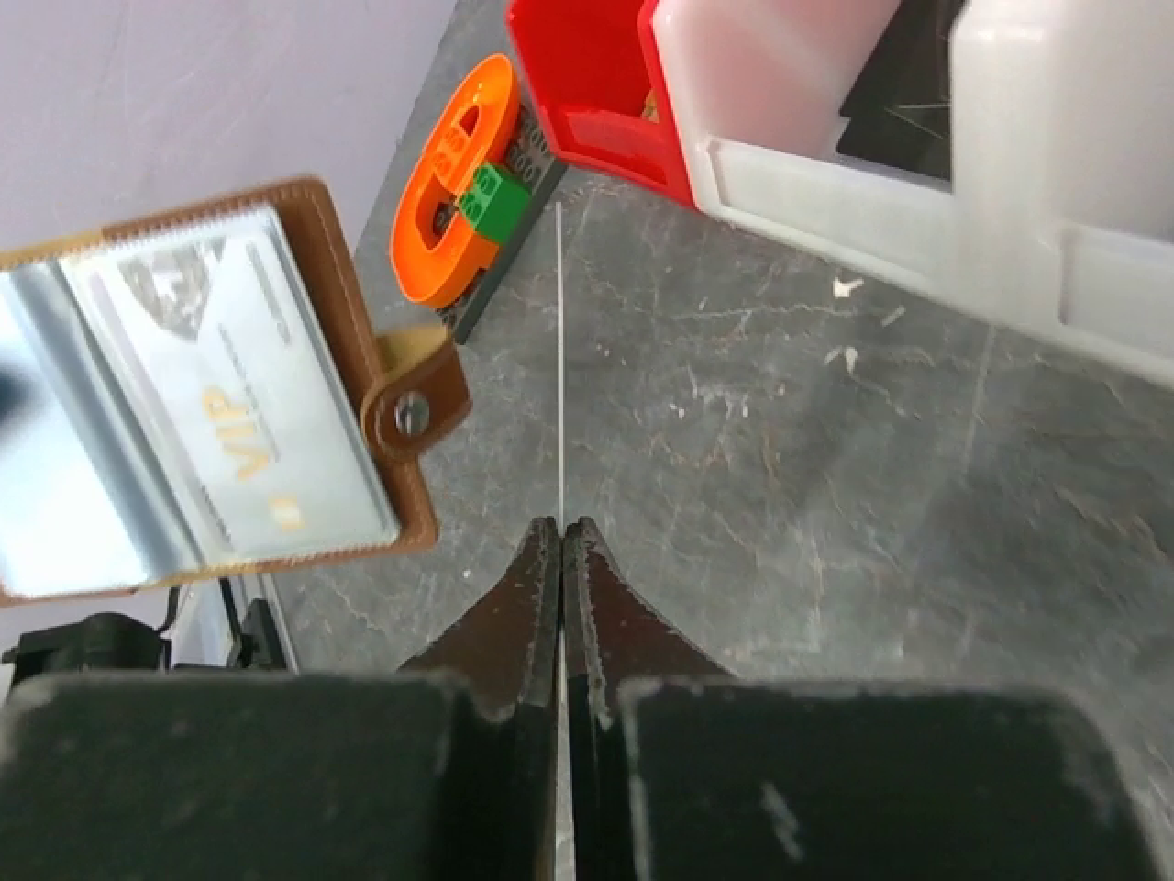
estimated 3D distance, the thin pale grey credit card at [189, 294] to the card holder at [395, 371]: 5.3 cm.
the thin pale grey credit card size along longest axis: 8.9 cm.
